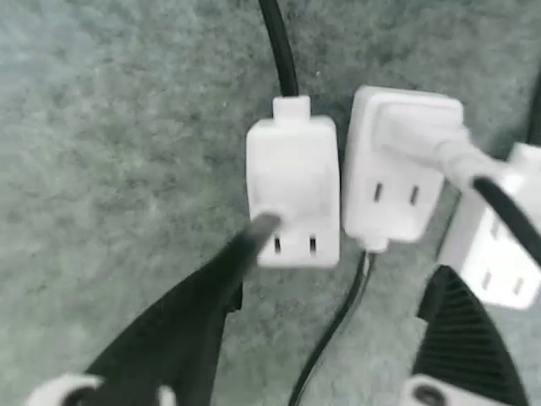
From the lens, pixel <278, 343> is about 17 cm away.
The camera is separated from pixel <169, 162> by 14 cm.
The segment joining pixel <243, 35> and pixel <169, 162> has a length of 5 cm.
